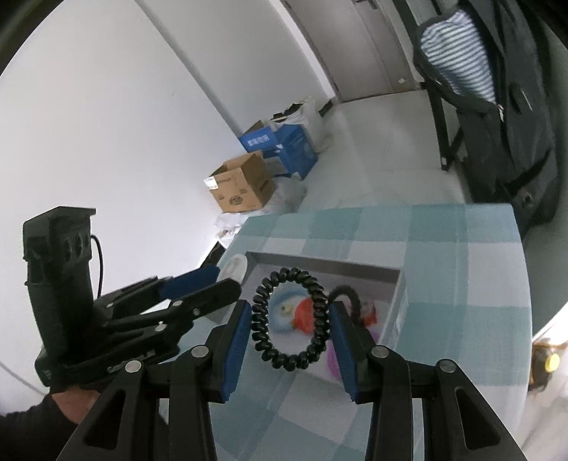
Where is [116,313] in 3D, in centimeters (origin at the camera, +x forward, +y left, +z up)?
(14.2, 13.5, -6.3)

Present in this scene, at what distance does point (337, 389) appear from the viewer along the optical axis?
16.8cm

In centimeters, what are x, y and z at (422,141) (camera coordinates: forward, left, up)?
(106.9, -76.2, 51.5)

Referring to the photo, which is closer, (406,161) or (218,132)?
(406,161)

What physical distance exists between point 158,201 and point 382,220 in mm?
989

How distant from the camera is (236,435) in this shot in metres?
0.167

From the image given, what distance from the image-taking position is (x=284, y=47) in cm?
161.1

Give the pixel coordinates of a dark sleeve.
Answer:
(17, 437)

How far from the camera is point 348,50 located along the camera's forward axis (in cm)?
167.8

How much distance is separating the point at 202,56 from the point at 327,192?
113.5 cm

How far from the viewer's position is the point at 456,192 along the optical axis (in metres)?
0.728

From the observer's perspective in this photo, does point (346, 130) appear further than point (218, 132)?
Yes

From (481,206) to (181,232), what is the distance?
44.29 inches

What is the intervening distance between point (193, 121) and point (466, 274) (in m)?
1.261

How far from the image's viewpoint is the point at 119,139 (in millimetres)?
785

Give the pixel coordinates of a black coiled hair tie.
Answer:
(290, 318)

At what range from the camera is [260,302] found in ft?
0.402

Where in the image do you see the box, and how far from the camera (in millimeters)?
(396,309), 149 millimeters

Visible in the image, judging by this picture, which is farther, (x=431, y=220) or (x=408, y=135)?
(x=408, y=135)

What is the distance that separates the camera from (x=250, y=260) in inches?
10.95
